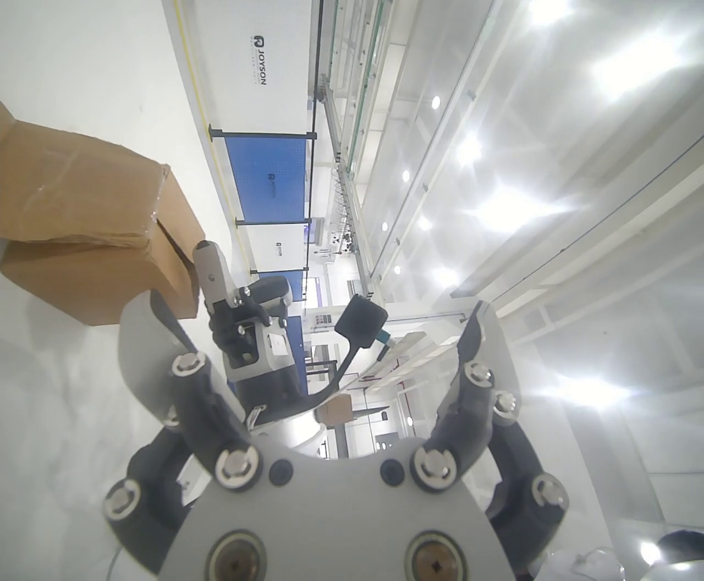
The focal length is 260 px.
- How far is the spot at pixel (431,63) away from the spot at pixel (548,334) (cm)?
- 561.2 centimetres.
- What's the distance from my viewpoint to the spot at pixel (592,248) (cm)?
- 416.1 centimetres.
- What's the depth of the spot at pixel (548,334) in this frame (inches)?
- 199.5 inches.
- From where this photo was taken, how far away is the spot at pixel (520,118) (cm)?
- 397.7 centimetres.
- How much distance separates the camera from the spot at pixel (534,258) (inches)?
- 197.8 inches.
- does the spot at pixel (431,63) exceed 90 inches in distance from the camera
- Yes.
